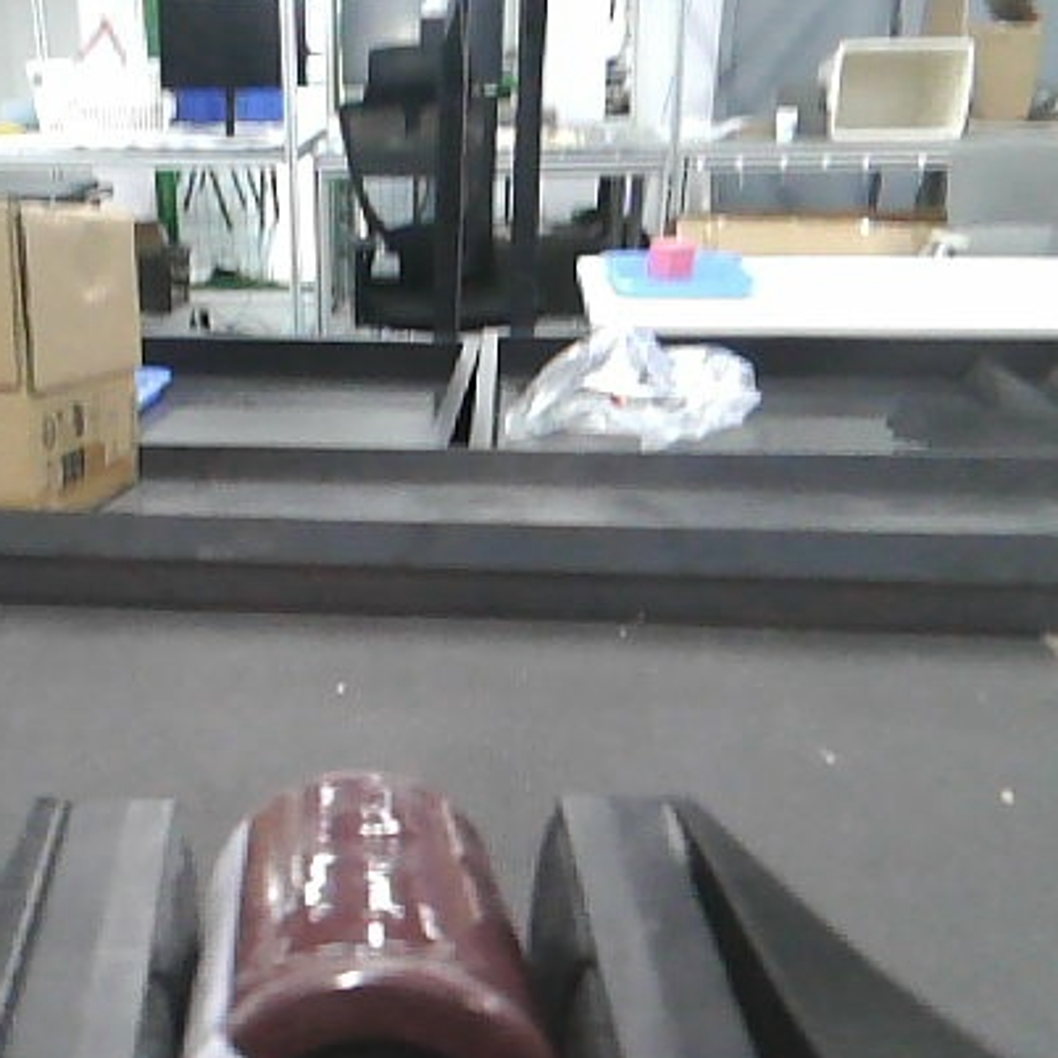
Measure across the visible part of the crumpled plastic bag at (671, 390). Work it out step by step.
Actual size ≈ 28.0 cm
Edge pixels: (529, 382), (758, 395)
Size in pixels = √((758 − 529)² + (395 − 382)²) = 229 px
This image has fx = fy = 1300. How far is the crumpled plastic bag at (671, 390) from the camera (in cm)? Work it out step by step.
Distance = focal length × actual size / size in pixels = 1300 × 28.0 / 229 = 159.0 cm
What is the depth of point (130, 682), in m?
0.864
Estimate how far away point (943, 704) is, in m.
0.822
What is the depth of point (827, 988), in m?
0.084
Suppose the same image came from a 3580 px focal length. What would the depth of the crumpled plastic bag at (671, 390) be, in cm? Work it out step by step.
Distance = focal length × actual size / size in pixels = 3580 × 28.0 / 229 = 437.7 cm
